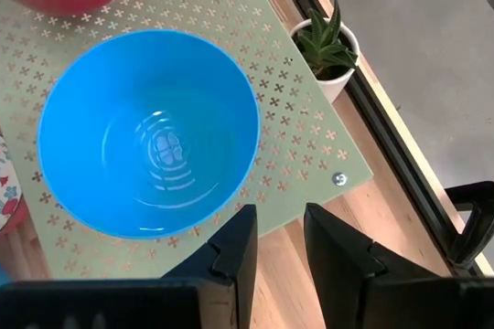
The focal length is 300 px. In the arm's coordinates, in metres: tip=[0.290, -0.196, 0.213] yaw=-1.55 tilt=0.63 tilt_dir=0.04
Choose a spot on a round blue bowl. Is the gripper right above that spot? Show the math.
Round blue bowl: pixel (148, 132)
Going straight down, the gripper lands at: (273, 230)
Gap right in the picture ≈ -0.085 m
Gap up in the picture ≈ 0.065 m
Picture right, in the arm's axes = (cos(yaw), sin(yaw)) = (cos(-1.55), sin(-1.55)) = (0.021, -1.000)
Picture up, in the arm's axes = (-sin(yaw), cos(yaw)) = (1.000, 0.021)
Move = gap right × picture right + gap up × picture up = -0.085 × (0.021, -1.000) + 0.065 × (1.000, 0.021) = (0.063, 0.086) m
Target = tip + move = (0.290, -0.196) + (0.063, 0.086) = (0.353, -0.110) m
Length of the move = √(0.063² + 0.086²) = 0.107 m
Lined up (within 0.02 m)? 0.107 ≥ 0.02, so no
